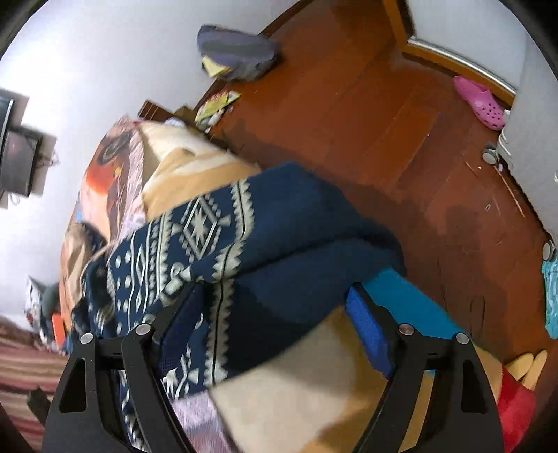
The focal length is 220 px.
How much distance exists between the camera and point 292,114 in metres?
0.794

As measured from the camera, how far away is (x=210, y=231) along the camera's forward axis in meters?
0.139

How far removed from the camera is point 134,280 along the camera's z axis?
14.0 cm

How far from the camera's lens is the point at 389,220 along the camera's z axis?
536mm

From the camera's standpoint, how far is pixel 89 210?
1.304 ft

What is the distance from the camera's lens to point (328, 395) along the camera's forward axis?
79mm

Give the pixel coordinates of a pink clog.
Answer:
[481, 101]

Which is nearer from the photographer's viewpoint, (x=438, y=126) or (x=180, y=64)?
(x=438, y=126)

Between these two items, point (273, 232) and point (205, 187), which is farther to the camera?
point (205, 187)

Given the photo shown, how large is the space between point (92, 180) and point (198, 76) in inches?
41.32

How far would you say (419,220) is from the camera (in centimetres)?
48.5

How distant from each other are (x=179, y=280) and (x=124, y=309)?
85 millimetres

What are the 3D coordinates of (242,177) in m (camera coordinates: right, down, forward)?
(-0.025, -0.046, 0.180)

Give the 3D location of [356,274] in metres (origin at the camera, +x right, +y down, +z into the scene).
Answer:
(0.043, 0.021, 0.101)

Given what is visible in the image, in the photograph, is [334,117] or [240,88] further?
[240,88]

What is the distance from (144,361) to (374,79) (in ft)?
3.122

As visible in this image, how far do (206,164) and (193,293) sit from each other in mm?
136

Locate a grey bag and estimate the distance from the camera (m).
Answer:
[237, 52], 0.844 m

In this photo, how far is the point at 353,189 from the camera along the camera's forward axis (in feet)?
2.005
